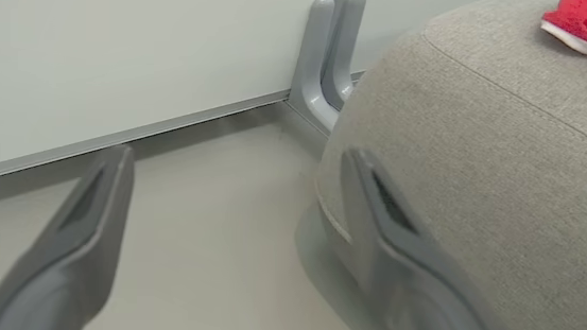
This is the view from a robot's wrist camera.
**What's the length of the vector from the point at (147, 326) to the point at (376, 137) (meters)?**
0.306 m

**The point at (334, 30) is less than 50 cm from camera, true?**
No

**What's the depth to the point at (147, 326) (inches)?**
21.3 in

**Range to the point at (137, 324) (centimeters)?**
53.9 cm

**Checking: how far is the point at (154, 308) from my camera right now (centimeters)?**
55.8 cm

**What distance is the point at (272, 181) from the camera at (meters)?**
0.759 m

